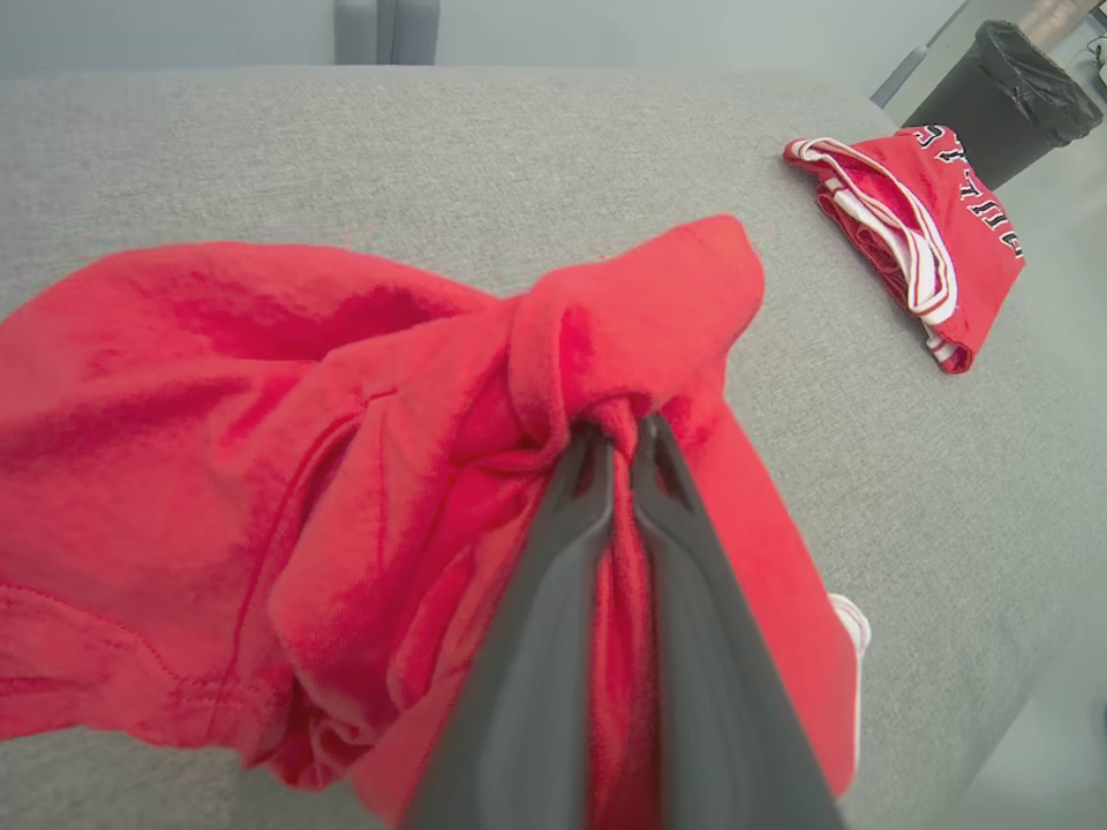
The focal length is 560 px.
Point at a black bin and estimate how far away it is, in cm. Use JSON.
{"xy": [1006, 99], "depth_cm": 96.9}
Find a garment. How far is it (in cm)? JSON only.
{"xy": [909, 203], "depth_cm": 39.9}
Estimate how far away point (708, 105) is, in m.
0.416
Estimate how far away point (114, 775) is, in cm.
14.6
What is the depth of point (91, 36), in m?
0.441
